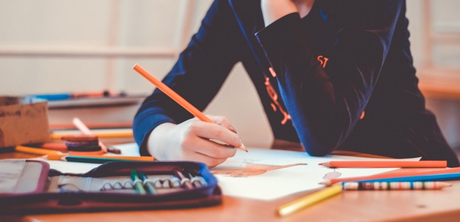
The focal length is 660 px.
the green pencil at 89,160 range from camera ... 91.3 centimeters
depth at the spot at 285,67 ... 92.2 centimeters
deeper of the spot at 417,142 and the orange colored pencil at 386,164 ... The spot at 417,142
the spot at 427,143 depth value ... 109.9 centimeters
